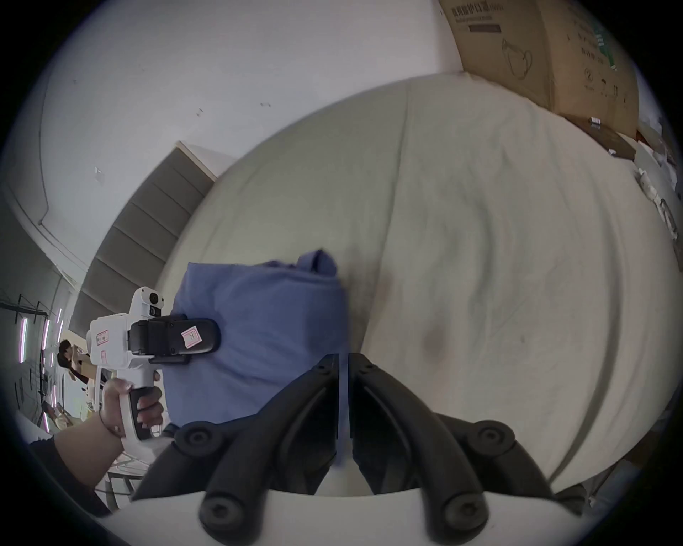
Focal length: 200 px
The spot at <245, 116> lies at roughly 75.2 centimetres from the camera.
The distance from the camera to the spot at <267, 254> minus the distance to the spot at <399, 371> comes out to 15.3 centimetres.
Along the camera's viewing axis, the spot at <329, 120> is 54.4 centimetres out.
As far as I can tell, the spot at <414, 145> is 27.2 centimetres from the camera.
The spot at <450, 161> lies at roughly 22.4 centimetres from the camera.
